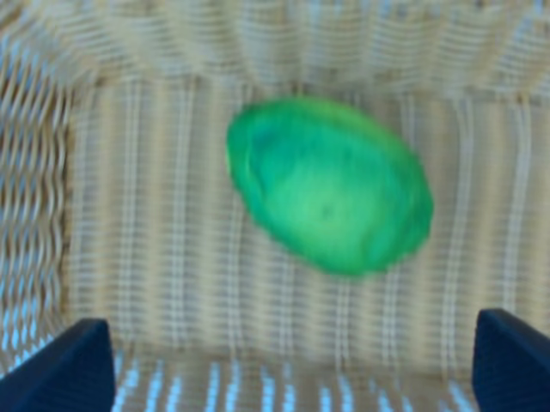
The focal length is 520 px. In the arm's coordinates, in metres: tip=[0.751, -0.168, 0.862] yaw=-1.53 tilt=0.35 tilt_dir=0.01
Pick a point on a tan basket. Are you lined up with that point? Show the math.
Tan basket: pixel (126, 227)
Where the gripper would land: (280, 262)
Gap right in the image: about -0.073 m
Gap up in the image: about 0.017 m
Image right, in the arm's axes = (cos(yaw), sin(yaw)) = (cos(-1.53), sin(-1.53)) = (0.041, -0.999)
Image up, in the arm's axes = (-sin(yaw), cos(yaw)) = (0.999, 0.041)
Move = gap right * image right + gap up * image up = -0.073 * (0.041, -0.999) + 0.017 * (0.999, 0.041) = (0.014, 0.074) m
Goal = tip + move = (0.751, -0.168) + (0.014, 0.074) = (0.765, -0.094) m
Length of the move = sqrt(0.014^2 + 0.074^2) = 0.075 m
Lined up (within 0.02 m)? 0.075 >= 0.02, so no
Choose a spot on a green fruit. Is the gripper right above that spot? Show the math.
Green fruit: pixel (333, 184)
Where the gripper would land: (280, 262)
Gap right in the image: about 0.015 m
Gap up in the image: about 0.036 m
Image right, in the arm's axes = (cos(yaw), sin(yaw)) = (cos(-1.53), sin(-1.53)) = (0.041, -0.999)
Image up, in the arm's axes = (-sin(yaw), cos(yaw)) = (0.999, 0.041)
Move = gap right * image right + gap up * image up = 0.015 * (0.041, -0.999) + 0.036 * (0.999, 0.041) = (0.037, -0.014) m
Goal = tip + move = (0.751, -0.168) + (0.037, -0.014) = (0.788, -0.182) m
Length of the move = sqrt(0.037^2 + (-0.014)^2) = 0.040 m
Lined up (within 0.02 m)? 0.040 >= 0.02, so no
